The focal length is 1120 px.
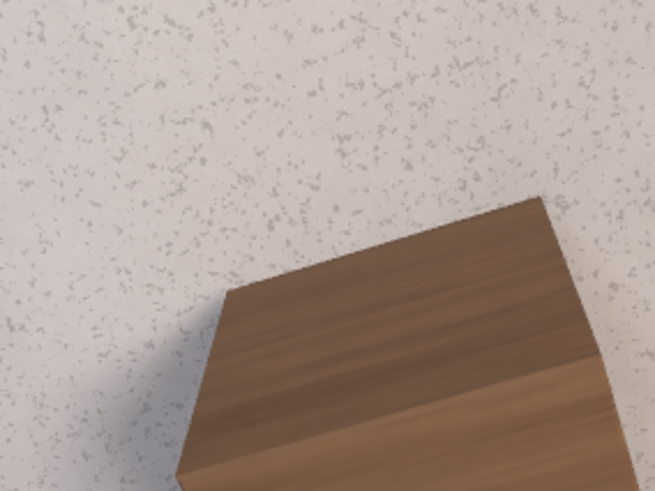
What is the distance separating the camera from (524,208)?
209 millimetres

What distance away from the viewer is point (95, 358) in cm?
23.0

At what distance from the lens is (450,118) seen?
20.7 cm

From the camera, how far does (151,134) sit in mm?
211

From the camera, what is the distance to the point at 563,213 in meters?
0.21

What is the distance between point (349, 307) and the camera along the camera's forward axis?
0.20 m

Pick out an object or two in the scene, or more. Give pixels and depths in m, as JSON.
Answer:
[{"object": "block", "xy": [420, 489], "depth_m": 0.163}]
